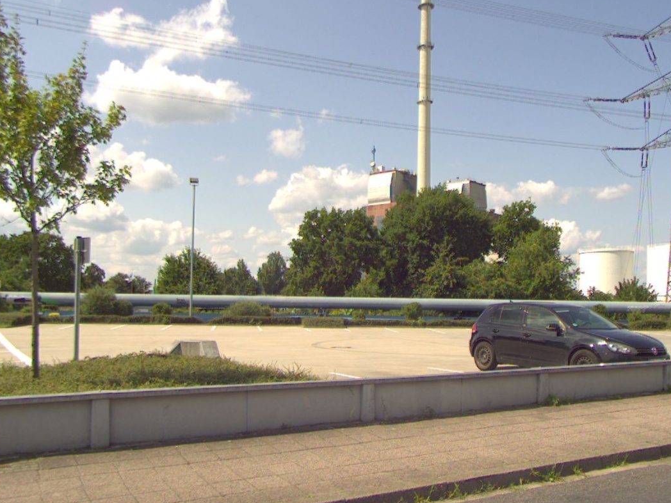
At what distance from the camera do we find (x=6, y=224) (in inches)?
3084

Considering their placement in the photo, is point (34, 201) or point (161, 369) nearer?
point (161, 369)

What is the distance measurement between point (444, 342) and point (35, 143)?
44.0 ft

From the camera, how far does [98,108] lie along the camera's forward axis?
743 centimetres

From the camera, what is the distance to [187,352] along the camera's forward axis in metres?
7.33

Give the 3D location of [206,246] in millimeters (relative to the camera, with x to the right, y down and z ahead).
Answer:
(-14316, -517, 69630)

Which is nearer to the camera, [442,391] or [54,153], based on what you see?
[54,153]

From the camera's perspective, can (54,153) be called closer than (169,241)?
Yes

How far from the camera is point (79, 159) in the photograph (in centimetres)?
742

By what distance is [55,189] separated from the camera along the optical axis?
7.45 metres

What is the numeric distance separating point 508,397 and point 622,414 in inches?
51.5

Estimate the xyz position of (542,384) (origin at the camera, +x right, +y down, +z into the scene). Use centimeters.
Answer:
(291, 180, 883)

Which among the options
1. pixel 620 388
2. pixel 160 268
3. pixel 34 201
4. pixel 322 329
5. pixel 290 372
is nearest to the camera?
pixel 290 372

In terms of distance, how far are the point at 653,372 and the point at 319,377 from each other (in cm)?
642

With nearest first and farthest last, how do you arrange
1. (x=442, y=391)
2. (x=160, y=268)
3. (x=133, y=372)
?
(x=133, y=372) < (x=442, y=391) < (x=160, y=268)

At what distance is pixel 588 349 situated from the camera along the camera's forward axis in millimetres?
9480

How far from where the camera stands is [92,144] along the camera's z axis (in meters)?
7.29

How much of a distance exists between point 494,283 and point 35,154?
166ft

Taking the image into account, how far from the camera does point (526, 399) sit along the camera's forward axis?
25.7ft

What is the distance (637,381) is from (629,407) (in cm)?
256

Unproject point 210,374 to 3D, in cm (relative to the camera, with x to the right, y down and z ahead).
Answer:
(-129, 122, 641)

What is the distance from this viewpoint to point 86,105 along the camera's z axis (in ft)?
24.4

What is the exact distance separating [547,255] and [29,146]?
2078 inches
